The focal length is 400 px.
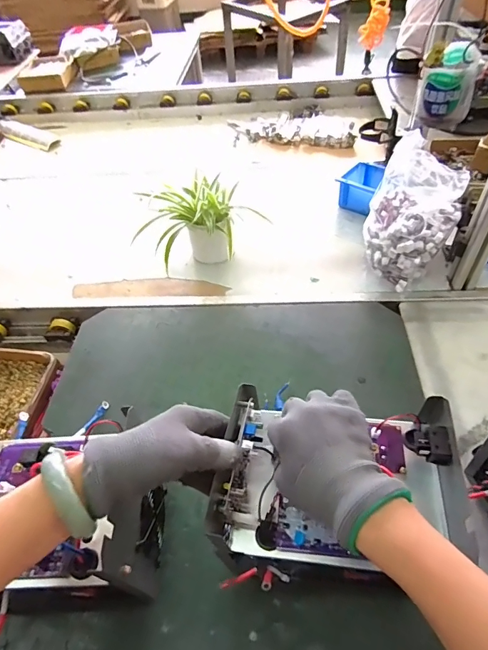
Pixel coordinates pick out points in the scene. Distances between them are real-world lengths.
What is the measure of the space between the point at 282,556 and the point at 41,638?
12.42 inches

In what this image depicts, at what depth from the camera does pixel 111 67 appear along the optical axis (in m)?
1.715

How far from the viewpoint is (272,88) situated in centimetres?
155.4

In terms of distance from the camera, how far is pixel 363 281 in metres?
0.791

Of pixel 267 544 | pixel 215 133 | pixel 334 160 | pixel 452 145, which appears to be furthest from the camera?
pixel 215 133

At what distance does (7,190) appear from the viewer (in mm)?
1131

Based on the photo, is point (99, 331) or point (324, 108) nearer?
point (99, 331)

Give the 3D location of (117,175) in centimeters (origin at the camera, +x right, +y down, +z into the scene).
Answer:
(-42.0, -49.6, 135.4)

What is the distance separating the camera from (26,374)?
775mm

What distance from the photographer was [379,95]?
1.421 metres

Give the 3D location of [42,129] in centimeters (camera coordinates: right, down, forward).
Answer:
(-78.1, -75.7, 159.2)

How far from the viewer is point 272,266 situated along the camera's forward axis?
837 millimetres

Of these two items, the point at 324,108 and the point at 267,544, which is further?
the point at 324,108

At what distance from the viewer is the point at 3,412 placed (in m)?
0.714

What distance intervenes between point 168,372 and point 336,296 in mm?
341

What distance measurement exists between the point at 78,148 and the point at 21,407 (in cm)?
112.0

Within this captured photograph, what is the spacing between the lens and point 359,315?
2.302ft

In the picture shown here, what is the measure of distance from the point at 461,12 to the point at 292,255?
975 millimetres

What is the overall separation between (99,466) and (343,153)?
125.9 cm

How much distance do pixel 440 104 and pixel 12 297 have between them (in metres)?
0.832

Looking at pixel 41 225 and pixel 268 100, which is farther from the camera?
pixel 268 100

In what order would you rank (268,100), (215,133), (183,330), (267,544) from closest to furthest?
(267,544), (183,330), (215,133), (268,100)

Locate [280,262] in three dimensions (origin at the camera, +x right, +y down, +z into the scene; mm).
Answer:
(76, -131, 846)
